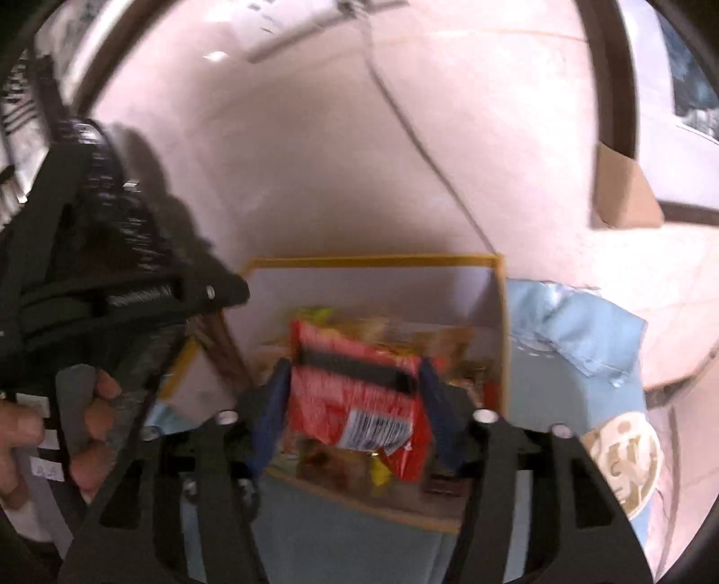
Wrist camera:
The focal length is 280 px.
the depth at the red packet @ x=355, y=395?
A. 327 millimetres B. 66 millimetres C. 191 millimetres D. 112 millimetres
D. 112 millimetres
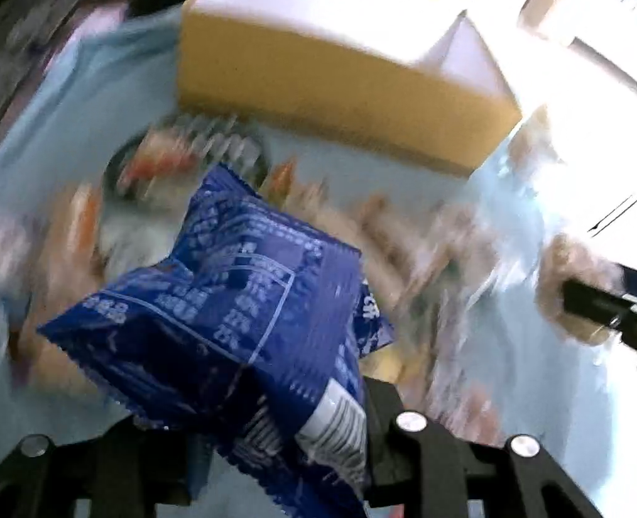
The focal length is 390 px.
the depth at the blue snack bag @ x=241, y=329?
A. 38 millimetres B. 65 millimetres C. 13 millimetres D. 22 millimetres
B. 65 millimetres
